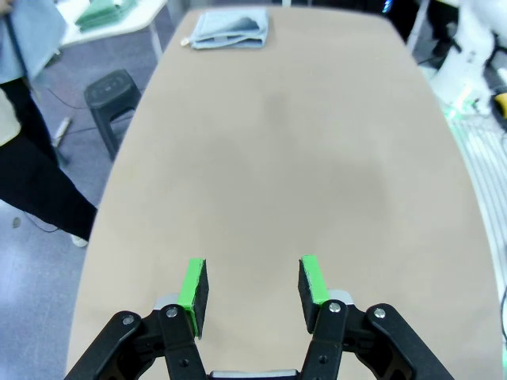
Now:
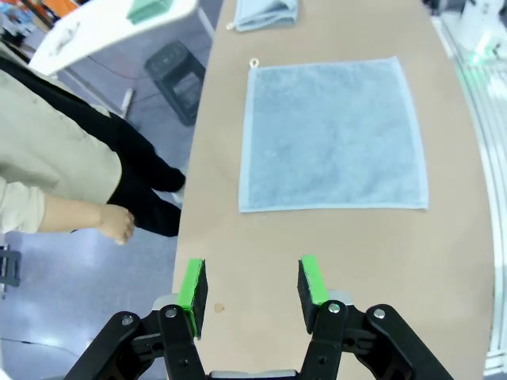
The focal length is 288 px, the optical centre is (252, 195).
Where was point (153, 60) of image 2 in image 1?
[95, 87]
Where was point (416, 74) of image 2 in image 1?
[404, 115]
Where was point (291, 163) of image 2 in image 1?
[245, 211]
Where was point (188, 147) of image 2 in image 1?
hidden
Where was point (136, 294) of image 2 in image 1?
[44, 348]
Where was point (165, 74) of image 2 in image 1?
[104, 104]
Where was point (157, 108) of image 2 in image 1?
[90, 143]
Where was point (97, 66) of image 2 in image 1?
[42, 88]
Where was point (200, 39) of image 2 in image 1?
[148, 78]
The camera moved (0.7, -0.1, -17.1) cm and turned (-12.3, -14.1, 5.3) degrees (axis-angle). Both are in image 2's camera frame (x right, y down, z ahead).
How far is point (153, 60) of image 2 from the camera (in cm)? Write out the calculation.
In image 1: (95, 87)
Lens distortion: too large to triangulate
Depth by eye ≈ 149.2 cm
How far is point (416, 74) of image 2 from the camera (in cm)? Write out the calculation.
In image 1: (404, 115)
Lens distortion: too large to triangulate
Depth by eye ≈ 51.1 cm
